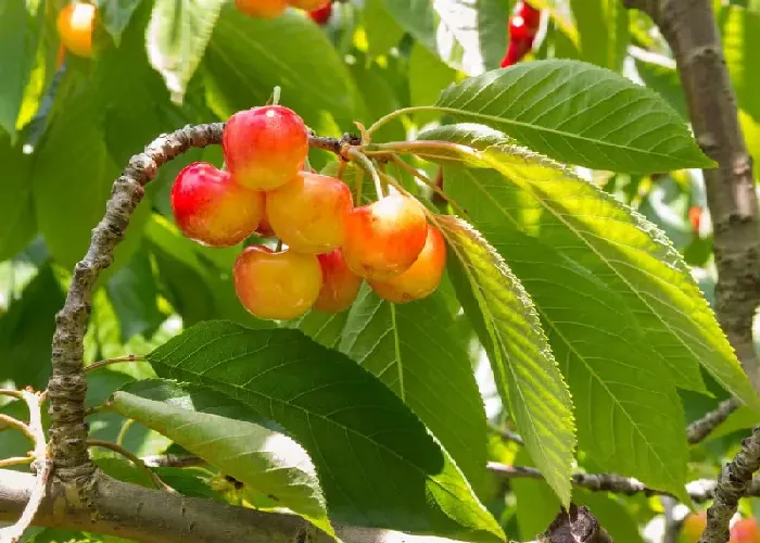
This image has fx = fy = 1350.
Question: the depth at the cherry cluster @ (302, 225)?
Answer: 13.0 in.

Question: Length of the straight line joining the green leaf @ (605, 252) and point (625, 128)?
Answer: 1.4 in.

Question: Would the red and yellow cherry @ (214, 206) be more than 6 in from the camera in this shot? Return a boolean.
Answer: True

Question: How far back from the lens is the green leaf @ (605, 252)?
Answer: 13.7 in.

